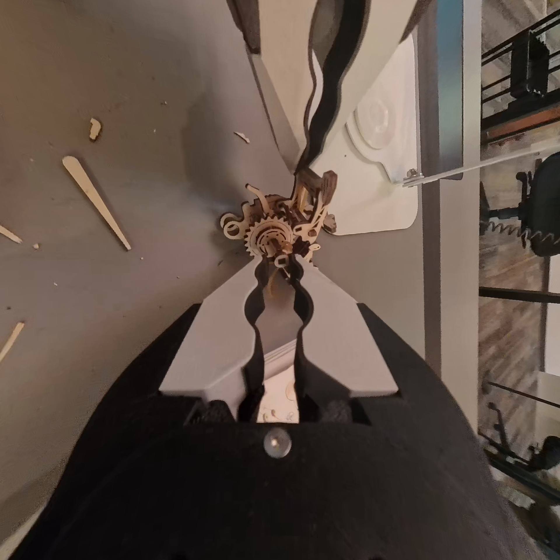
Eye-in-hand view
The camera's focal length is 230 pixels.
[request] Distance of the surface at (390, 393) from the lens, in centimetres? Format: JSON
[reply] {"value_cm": 6.3}
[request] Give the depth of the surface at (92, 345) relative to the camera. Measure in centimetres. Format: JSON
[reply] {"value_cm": 13.5}
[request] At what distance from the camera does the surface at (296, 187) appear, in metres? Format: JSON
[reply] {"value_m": 0.146}
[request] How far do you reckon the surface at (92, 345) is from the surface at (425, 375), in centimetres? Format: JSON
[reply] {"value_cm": 16.5}
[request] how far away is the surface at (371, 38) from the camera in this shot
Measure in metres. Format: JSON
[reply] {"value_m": 0.091}
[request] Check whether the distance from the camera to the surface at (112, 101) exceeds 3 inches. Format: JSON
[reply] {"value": true}
